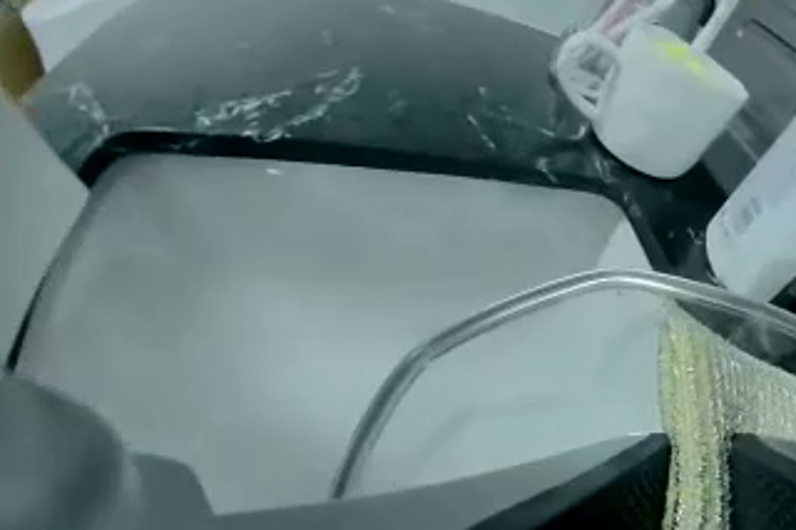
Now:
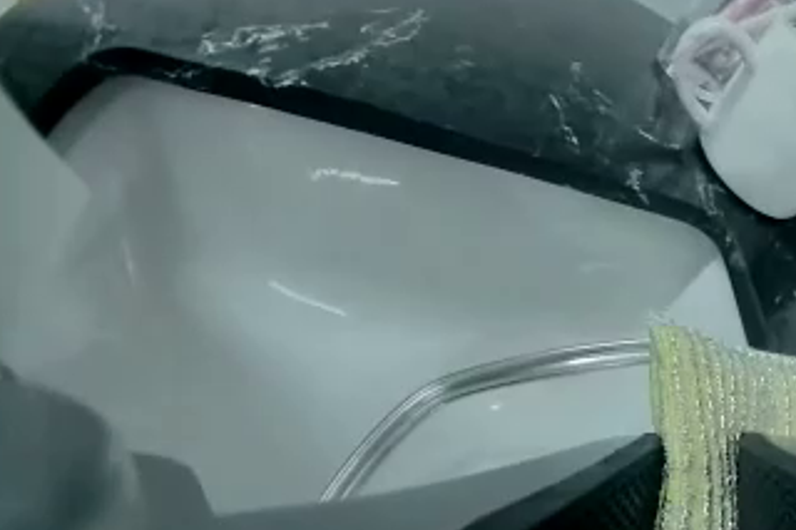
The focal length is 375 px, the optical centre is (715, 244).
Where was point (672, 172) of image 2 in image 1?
[577, 158]
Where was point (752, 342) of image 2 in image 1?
[657, 268]
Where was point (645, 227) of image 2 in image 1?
[561, 203]
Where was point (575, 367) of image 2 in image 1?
[525, 309]
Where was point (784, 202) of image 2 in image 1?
[671, 164]
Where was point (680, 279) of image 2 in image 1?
[598, 239]
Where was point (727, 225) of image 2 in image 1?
[624, 188]
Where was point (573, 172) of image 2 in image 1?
[495, 168]
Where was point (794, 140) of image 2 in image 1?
[661, 112]
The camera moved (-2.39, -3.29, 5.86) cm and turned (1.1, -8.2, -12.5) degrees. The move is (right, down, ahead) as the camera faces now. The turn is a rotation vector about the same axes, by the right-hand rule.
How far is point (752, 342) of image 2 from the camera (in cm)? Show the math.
Match in image 1: (657, 268)
Lens distortion: small
With the camera's turn undone = (657, 268) rotated by (-1.1, 8.2, 12.5) degrees = (706, 268)
Disparity in y = 268 - 342 = -74 px
Pixels from centre = 268 - 244 = 24 px
Depth = (focal length * move down - pixels from centre * move ahead) / disparity = (375 * (-3.29) - 24 * 5.86) / (-74) = (-1233.75 - 140.64) / (-74) = -1374.39 / (-74) = 18.6 cm
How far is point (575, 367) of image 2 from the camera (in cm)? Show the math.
Match in image 1: (525, 309)
Lens distortion: too large to triangulate
Depth ~ 15.2 cm
